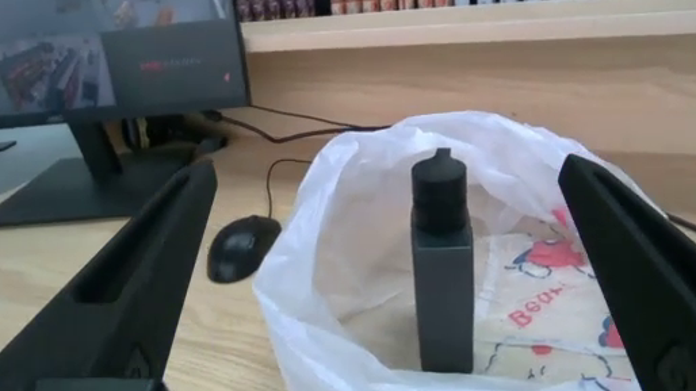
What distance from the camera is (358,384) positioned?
223 millimetres

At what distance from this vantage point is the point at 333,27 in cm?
49.0

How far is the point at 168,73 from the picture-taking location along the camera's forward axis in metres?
0.515

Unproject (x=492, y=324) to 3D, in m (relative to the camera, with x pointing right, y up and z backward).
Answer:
(0.105, -0.094, -0.319)

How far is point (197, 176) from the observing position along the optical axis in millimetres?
111

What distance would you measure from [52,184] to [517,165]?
623mm

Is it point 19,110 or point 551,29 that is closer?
point 551,29

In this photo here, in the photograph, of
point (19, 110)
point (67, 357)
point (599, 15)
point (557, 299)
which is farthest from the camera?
point (19, 110)

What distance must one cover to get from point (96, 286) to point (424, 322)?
8.16 inches

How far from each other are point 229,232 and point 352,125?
0.917 ft

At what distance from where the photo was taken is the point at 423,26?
0.433 m

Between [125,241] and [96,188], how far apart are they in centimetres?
58.4

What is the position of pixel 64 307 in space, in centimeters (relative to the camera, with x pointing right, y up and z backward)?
(-4.8, -1.9, -7.5)

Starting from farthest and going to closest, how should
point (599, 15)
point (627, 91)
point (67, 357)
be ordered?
point (627, 91) > point (599, 15) > point (67, 357)

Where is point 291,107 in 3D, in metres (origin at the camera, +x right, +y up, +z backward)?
(-0.084, 0.131, -0.658)

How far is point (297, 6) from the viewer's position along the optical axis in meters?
1.852

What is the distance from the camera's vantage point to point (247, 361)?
325mm

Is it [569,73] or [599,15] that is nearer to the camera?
[599,15]

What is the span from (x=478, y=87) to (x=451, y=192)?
35.3 cm

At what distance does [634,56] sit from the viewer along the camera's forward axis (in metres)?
0.463

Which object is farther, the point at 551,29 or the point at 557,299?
the point at 551,29

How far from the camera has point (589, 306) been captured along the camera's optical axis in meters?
0.322

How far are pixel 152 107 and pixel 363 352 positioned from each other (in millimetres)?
423
